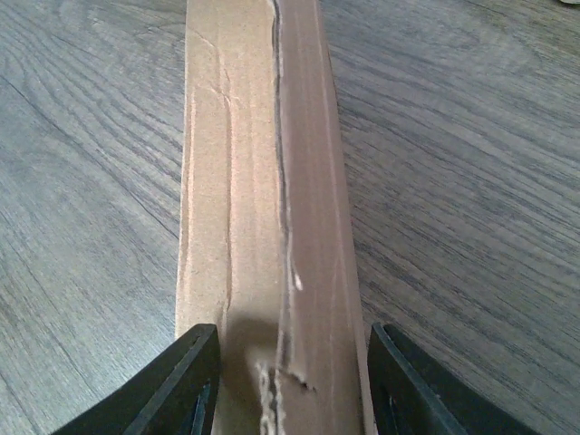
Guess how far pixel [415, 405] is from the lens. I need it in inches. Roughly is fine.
It's 3in away.
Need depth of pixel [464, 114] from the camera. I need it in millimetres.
Somewhere near 194mm.
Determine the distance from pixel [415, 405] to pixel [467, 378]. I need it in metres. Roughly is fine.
Around 0.11m.
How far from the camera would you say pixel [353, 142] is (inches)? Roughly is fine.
Roughly 8in from the viewpoint.
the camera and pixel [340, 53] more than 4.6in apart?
Yep
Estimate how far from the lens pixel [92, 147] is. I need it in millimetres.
It's 261mm away.
